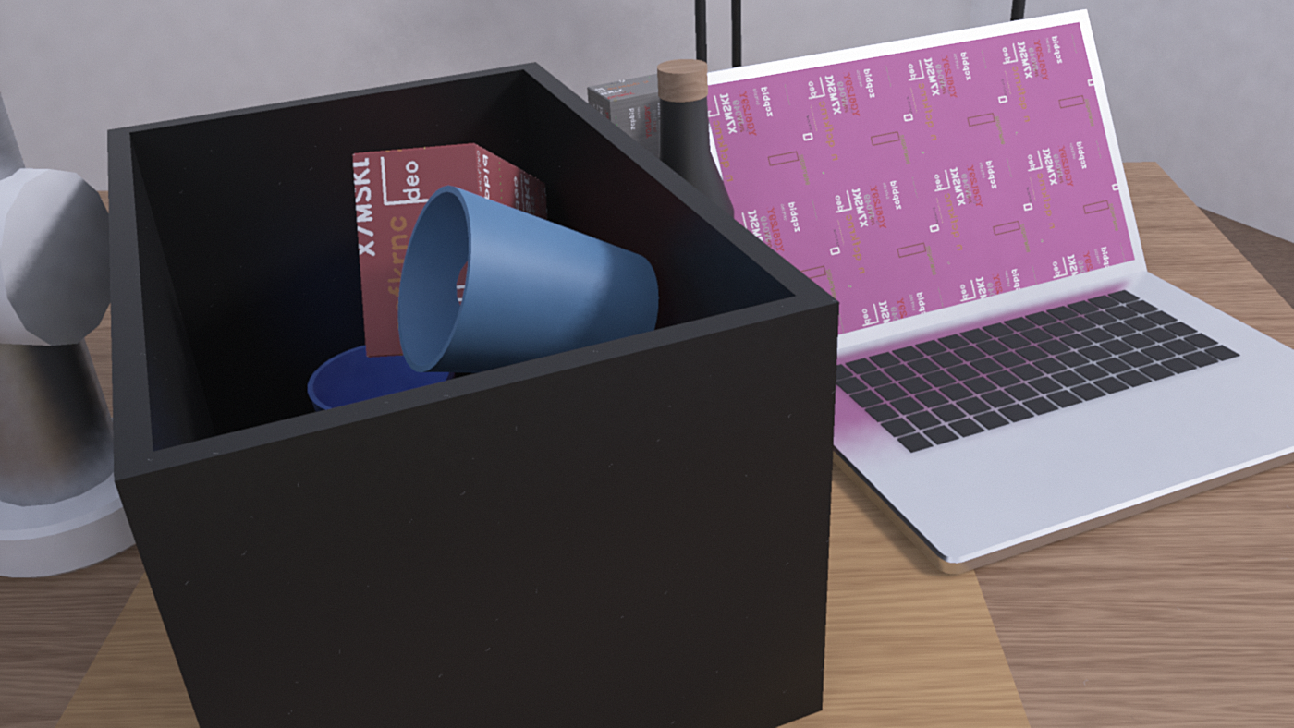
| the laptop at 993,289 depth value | 86 centimetres |
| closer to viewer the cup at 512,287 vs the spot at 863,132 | the cup at 512,287 |
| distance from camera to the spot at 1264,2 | 282 centimetres |
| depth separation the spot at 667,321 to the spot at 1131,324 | 24 centimetres |
